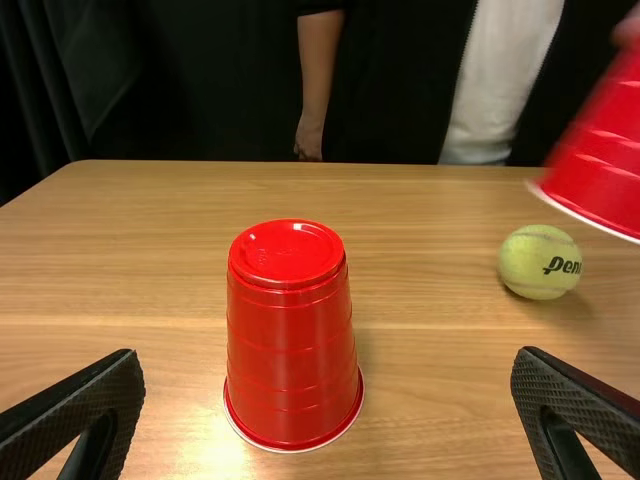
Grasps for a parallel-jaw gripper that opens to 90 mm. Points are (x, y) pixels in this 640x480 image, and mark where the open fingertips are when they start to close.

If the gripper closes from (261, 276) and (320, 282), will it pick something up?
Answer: No

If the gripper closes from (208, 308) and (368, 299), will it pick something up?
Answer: Yes

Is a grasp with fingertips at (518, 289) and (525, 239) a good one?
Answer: Yes

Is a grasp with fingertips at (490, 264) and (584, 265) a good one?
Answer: Yes

